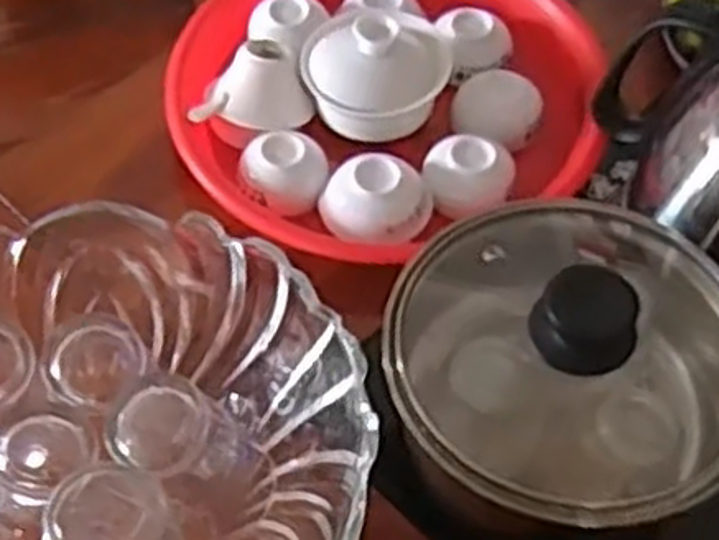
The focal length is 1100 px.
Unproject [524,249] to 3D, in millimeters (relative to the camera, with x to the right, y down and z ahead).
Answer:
(75, -9, 521)

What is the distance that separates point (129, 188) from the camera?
0.66 m

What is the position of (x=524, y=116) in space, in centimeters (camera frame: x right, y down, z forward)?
(9.4, -8.9, 66.0)

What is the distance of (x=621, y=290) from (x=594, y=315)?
0.01m

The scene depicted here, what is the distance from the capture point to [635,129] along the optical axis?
620 millimetres

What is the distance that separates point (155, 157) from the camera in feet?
2.17

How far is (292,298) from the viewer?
1.660 feet

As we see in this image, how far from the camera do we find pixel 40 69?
49.52 inches

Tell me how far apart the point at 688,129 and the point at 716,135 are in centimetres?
1.6

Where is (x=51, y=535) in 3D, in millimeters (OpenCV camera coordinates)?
(-114, 98, 392)

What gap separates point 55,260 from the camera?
1.757 feet

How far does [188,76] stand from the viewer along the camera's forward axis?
2.193 ft

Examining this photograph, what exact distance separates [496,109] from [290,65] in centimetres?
12.4

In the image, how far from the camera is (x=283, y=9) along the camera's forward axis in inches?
27.18

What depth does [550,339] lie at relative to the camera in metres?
0.48

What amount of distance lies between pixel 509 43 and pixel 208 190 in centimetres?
21.5

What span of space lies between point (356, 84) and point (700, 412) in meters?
0.26
